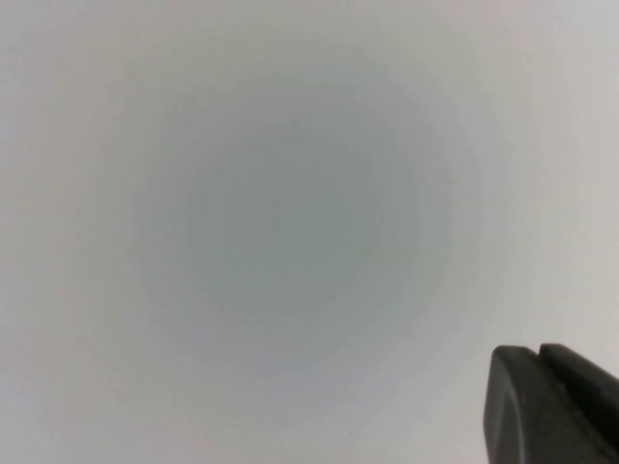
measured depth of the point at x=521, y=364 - 99 mm
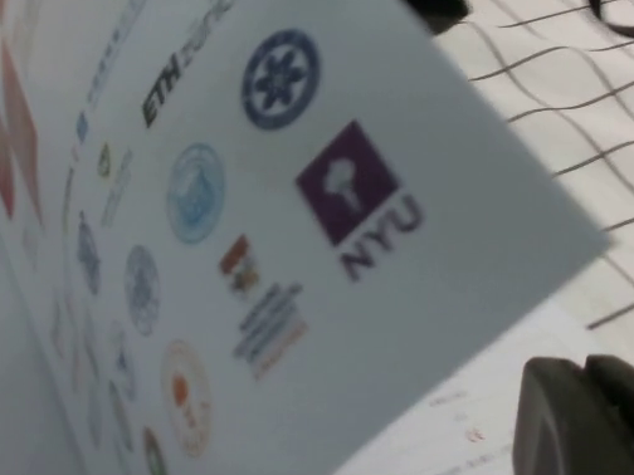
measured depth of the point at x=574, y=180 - 437 mm
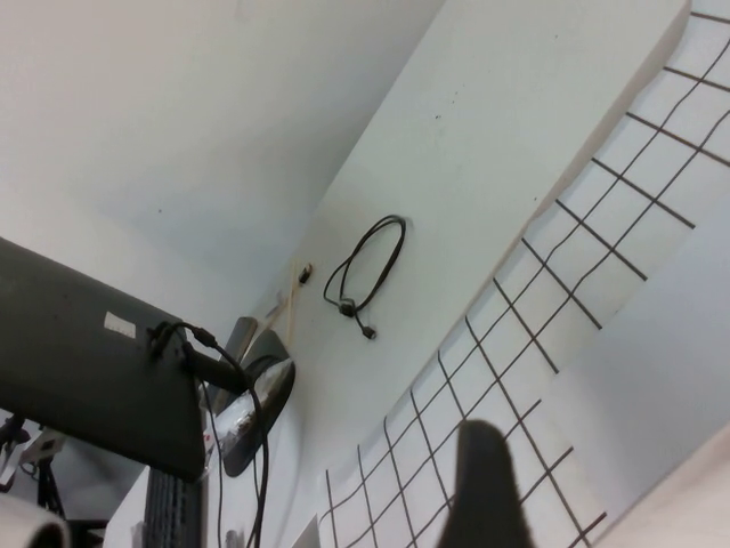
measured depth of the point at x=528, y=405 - 464 mm
